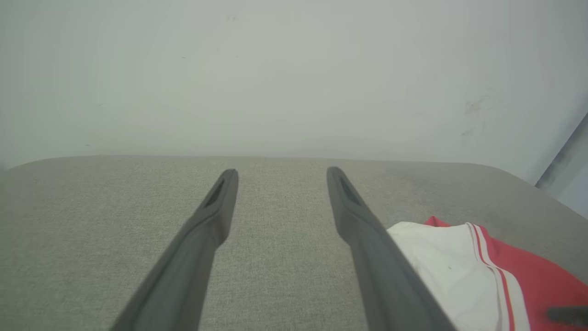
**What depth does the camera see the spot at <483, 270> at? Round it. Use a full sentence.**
The scene depth at the spot at <483, 270> is 23cm.

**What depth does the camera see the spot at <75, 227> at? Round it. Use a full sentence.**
The scene depth at the spot at <75, 227> is 26cm.

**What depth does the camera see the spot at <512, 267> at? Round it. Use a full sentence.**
The scene depth at the spot at <512, 267> is 23cm.

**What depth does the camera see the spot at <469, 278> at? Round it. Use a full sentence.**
The scene depth at the spot at <469, 278> is 22cm.

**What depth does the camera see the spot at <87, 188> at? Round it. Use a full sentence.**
The scene depth at the spot at <87, 188> is 32cm.

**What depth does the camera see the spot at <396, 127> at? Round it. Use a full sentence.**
The scene depth at the spot at <396, 127> is 69cm.

